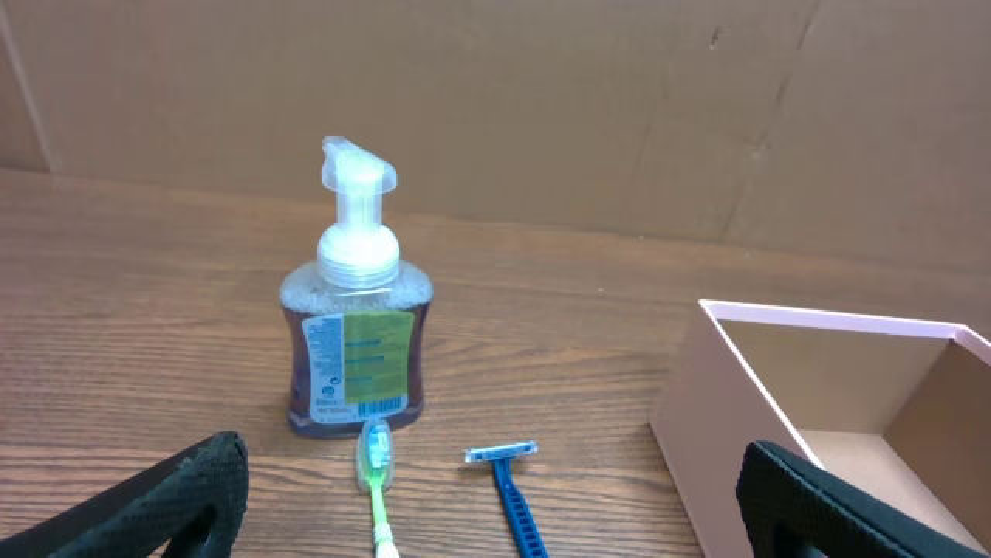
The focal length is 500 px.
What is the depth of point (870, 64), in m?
0.558
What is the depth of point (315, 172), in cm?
57.0
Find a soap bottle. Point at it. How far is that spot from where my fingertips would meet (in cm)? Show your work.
Where the fingertips would meet: at (492, 459), depth ≈ 9.5 cm
Soap bottle: at (356, 295), depth ≈ 25.8 cm
Ahead = object depth - fingertip depth = 25.8 - 9.5 = 16.3 cm
Right of the fingertips ≈ -7.1 cm
Down from the fingertips ≈ -2.6 cm
Distance = √(ahead² + right² + down²) = √(16.3² + (-7.1)² + (-2.6)²) = 18.0 cm
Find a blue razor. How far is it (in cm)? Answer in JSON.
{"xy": [500, 454], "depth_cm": 29.4}
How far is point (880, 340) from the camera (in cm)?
32.4
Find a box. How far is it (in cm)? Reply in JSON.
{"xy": [858, 388], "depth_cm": 34.6}
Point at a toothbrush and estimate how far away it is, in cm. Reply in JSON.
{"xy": [373, 459], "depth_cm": 27.5}
